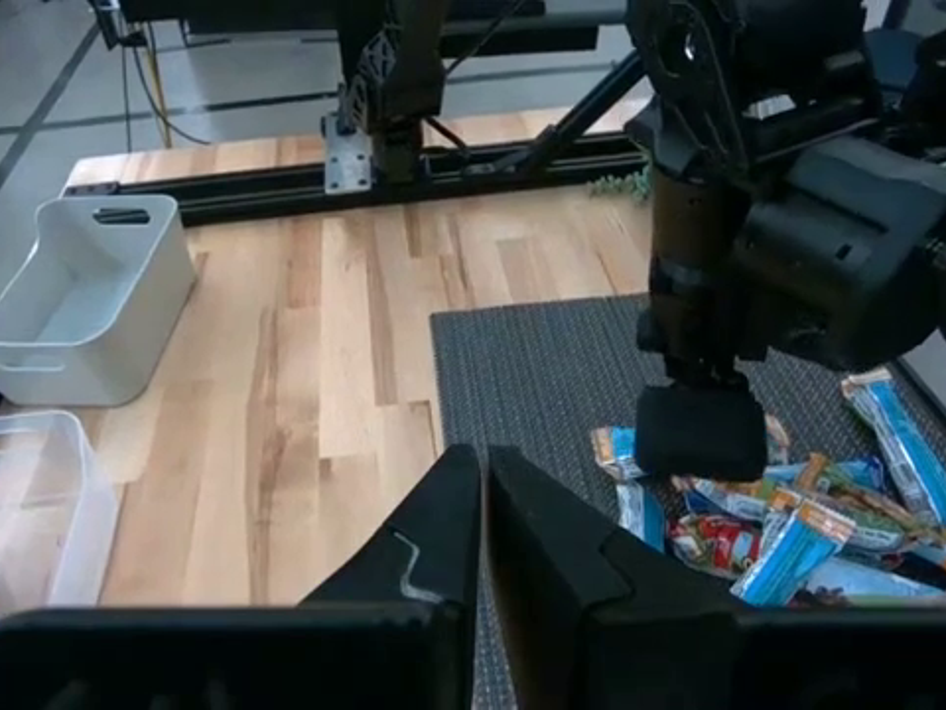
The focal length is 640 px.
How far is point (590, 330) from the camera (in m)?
0.55
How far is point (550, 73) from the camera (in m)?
2.63
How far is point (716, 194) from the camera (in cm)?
27.8
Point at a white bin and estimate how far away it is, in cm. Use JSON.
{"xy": [81, 267], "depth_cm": 63.3}
